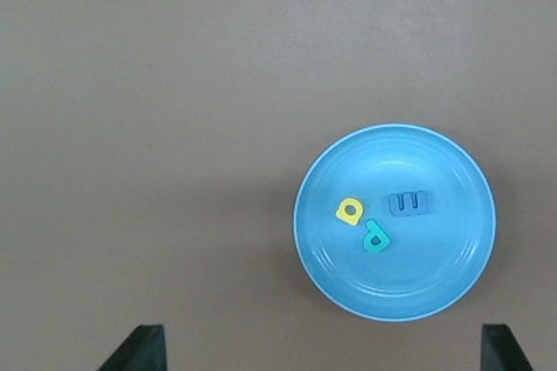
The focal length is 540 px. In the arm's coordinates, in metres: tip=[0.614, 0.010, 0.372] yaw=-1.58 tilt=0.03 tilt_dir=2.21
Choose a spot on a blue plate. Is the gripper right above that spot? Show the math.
Blue plate: pixel (444, 280)
Spot straight below the gripper: (358, 156)
Error right in the picture ≈ 0.084 m
Error up in the picture ≈ -0.125 m
Picture right, in the arm's axes = (cos(yaw), sin(yaw)) = (cos(-1.58), sin(-1.58)) = (-0.009, -1.000)
Picture up, in the arm's axes = (-sin(yaw), cos(yaw)) = (1.000, -0.009)
Move = error right · picture right + error up · picture up = 0.084 · (-0.009, -1.000) + (-0.125) · (1.000, -0.009) = (-0.126, -0.083) m
New position = tip + move = (0.614, 0.010) + (-0.126, -0.083) = (0.488, -0.073) m
Distance to move = √((-0.126)² + (-0.083)²) = 0.151 m
Lined up (within 0.02 m)? 0.151 ≥ 0.02, so no
